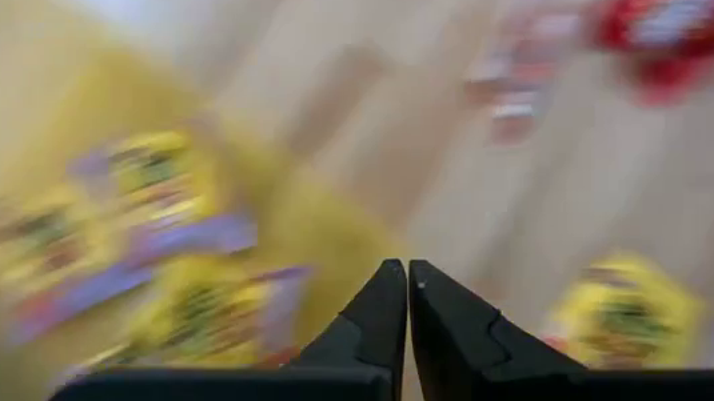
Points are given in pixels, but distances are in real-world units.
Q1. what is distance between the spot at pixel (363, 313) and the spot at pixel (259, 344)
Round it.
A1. About 16 cm

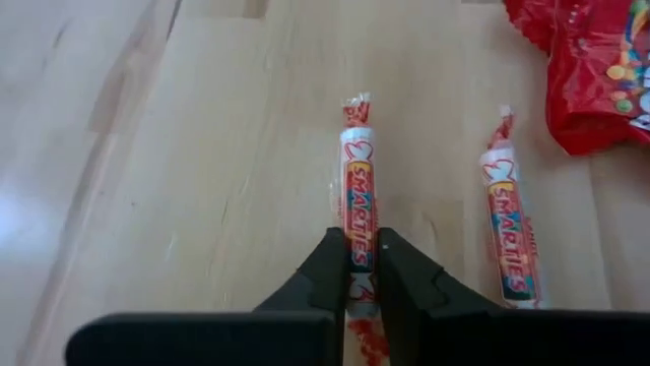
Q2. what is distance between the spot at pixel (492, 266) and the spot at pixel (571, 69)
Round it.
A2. About 8 cm

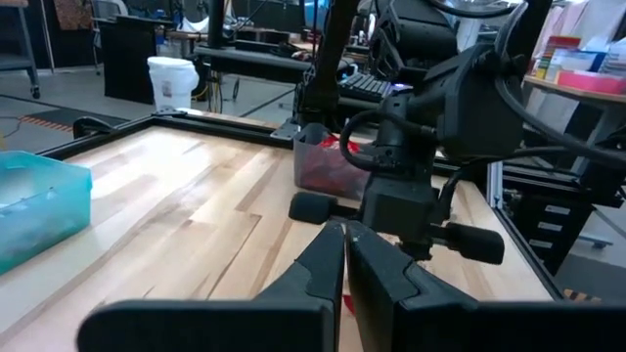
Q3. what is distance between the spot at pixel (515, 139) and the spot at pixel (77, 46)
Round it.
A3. About 634 cm

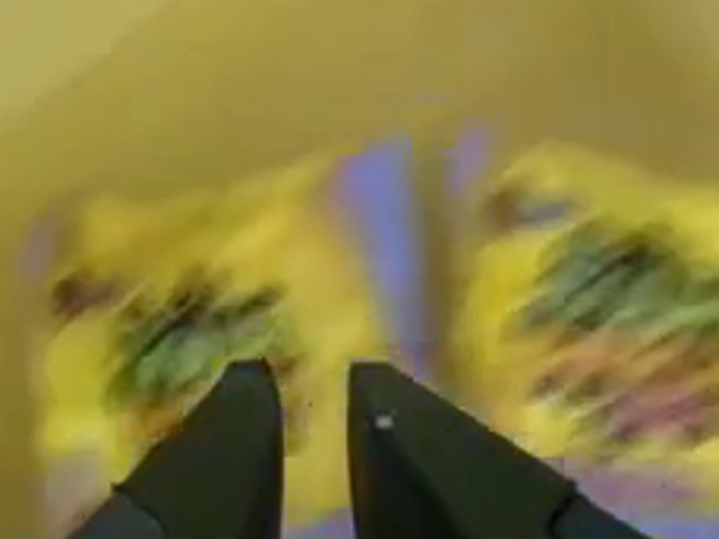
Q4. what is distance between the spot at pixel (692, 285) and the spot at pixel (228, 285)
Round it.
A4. About 8 cm

